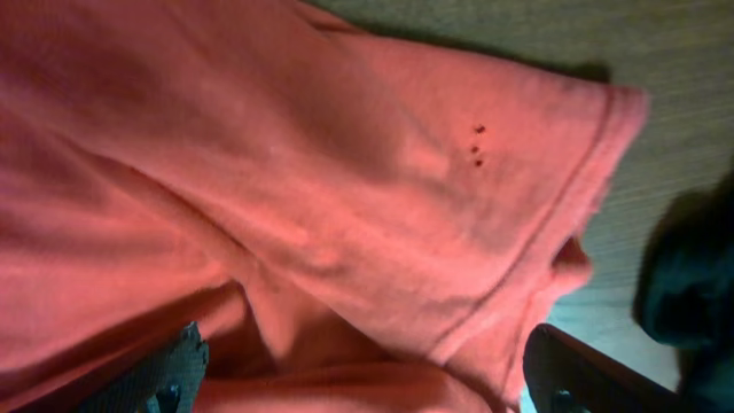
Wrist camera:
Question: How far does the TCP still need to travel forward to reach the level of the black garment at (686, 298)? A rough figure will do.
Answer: 9cm.

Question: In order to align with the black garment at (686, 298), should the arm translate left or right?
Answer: Right.

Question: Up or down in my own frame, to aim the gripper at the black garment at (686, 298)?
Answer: Down.

